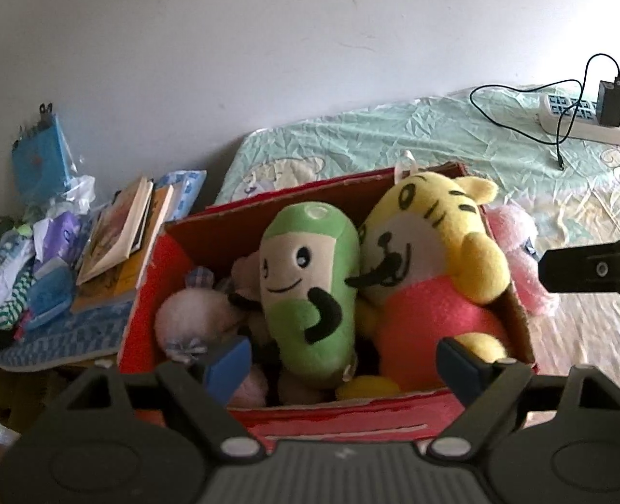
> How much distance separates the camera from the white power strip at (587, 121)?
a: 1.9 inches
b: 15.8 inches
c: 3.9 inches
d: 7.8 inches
b: 15.8 inches
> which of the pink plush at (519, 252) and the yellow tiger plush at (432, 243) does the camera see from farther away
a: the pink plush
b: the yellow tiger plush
a: the pink plush
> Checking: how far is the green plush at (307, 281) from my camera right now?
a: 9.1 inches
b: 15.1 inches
a: 9.1 inches
